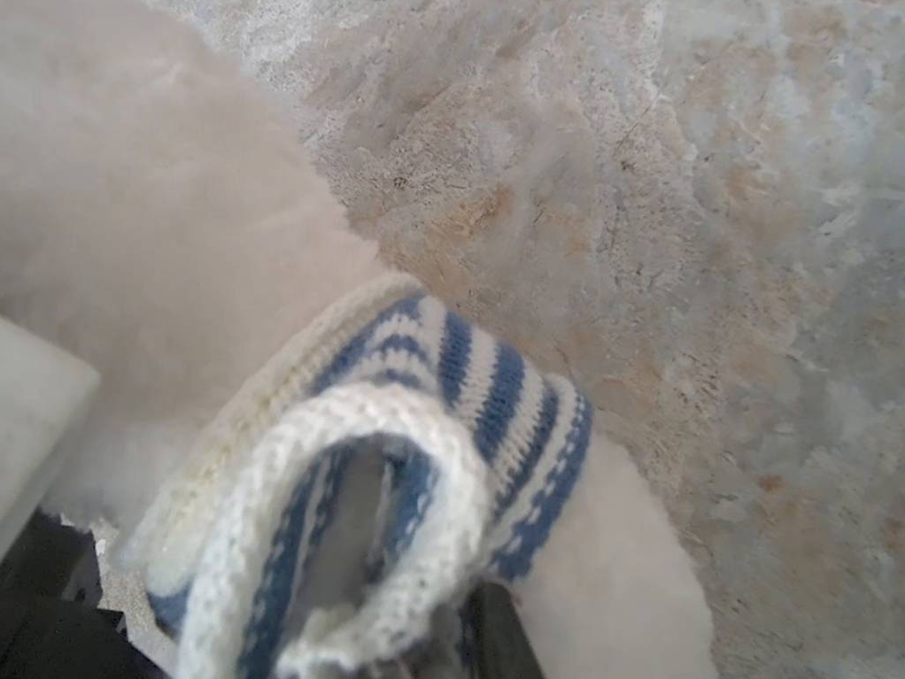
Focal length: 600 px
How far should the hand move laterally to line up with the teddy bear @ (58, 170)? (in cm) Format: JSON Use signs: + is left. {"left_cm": 5.3}
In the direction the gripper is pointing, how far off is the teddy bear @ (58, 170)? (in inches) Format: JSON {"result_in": 0.9}
